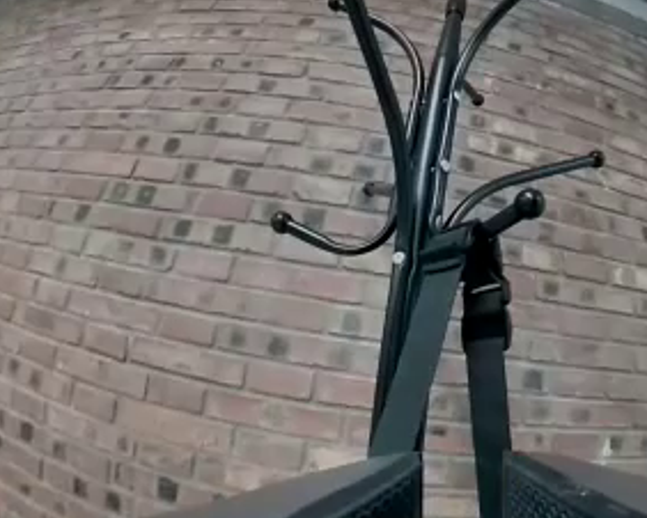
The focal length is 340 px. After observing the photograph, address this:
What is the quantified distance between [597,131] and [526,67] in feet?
0.821

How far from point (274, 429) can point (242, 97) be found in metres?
0.682

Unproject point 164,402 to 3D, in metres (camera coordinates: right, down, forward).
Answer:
(-0.296, 0.243, 0.617)

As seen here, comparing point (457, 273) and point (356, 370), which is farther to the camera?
point (356, 370)

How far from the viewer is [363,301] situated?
0.604 m

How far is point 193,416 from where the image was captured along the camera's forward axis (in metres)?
0.599

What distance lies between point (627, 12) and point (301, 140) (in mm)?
1239

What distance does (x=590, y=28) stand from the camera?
2.480ft

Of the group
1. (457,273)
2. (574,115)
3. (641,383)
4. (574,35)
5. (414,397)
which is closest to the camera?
(414,397)

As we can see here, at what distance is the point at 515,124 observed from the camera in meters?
0.670

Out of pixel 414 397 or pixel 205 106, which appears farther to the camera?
pixel 205 106

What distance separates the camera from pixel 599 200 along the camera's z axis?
22.90 inches

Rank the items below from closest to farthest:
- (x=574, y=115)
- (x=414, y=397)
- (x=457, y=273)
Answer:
1. (x=414, y=397)
2. (x=457, y=273)
3. (x=574, y=115)

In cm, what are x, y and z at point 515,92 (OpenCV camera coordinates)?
(42.1, -41.4, 69.9)

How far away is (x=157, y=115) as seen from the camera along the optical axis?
32.27 inches

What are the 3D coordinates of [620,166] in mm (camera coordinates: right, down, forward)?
(668, -245, 598)

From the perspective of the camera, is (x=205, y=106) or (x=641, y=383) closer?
(x=641, y=383)

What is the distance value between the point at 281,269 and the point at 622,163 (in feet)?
2.629

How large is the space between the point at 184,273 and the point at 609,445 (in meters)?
0.865

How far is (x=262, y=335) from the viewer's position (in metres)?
0.617

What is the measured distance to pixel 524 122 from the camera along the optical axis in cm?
66.9

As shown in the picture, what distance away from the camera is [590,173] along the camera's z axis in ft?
1.985

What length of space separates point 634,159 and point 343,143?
27.55 inches
